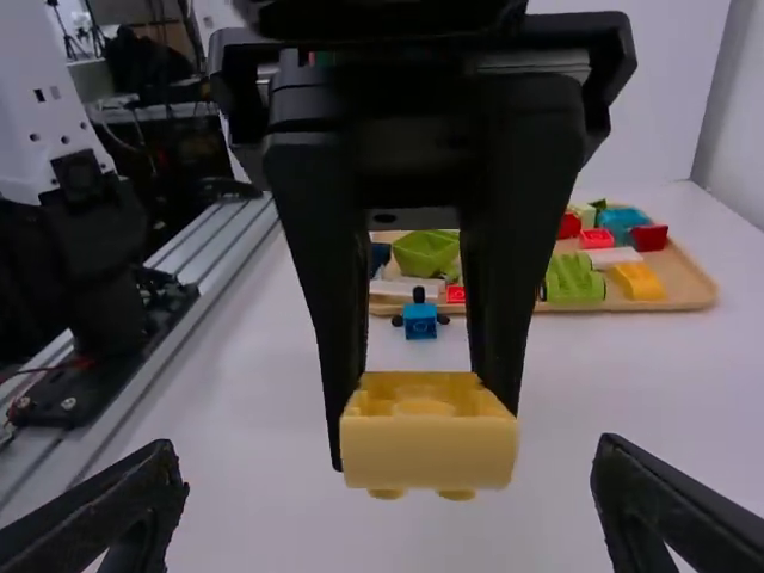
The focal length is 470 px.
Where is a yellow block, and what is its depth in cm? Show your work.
Position in the image: (430, 453)
Endpoints: (340, 435), (518, 435)
Apparent span = 518 - 340 = 178 px
Actual span ~ 3.2 cm
Distance from the camera = focal length * actual span / apparent span = 470 * 3.2 / 178 = 8.4 cm
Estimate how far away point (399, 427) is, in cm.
8.3
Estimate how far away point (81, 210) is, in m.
0.340
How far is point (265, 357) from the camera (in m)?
0.468
